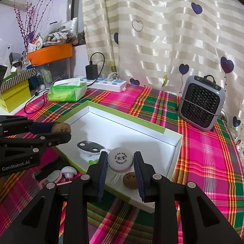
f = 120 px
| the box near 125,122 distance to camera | 10.2 inches |
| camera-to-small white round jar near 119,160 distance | 4.4 inches |
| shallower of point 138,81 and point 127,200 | Point 127,200 |
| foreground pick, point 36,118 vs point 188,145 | Point 188,145 |
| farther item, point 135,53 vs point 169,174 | Point 135,53 |
